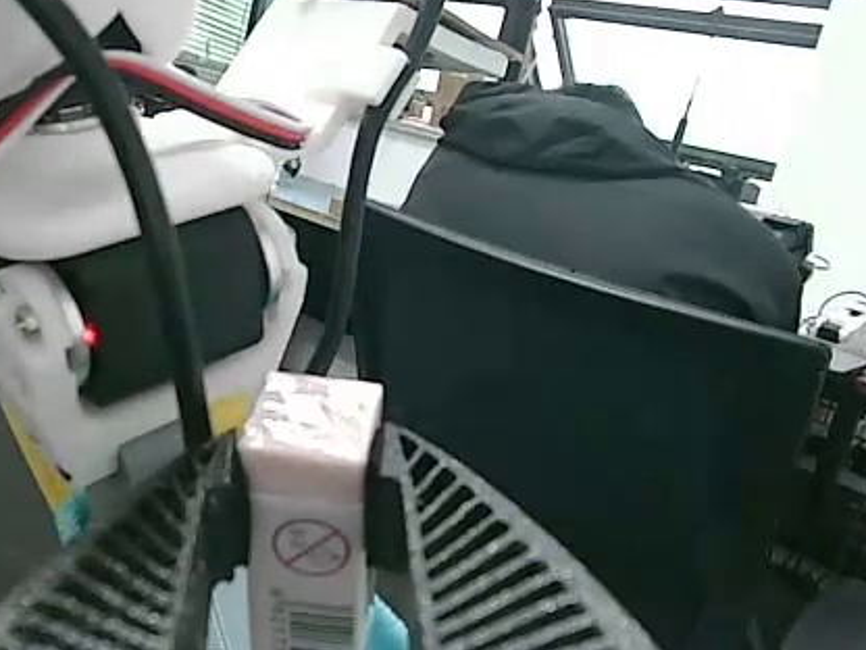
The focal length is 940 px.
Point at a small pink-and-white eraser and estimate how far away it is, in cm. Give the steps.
Pixel: (309, 555)
Endpoints: (248, 553), (364, 560)
Apparent span = √((364 - 248)² + (560 - 553)²) = 116 px
True span ≈ 1.6 cm
Distance = focal length × true span / apparent span = 940 × 1.6 / 116 = 13.0 cm
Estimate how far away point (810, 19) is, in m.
2.21
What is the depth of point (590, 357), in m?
0.71
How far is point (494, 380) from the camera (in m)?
0.77
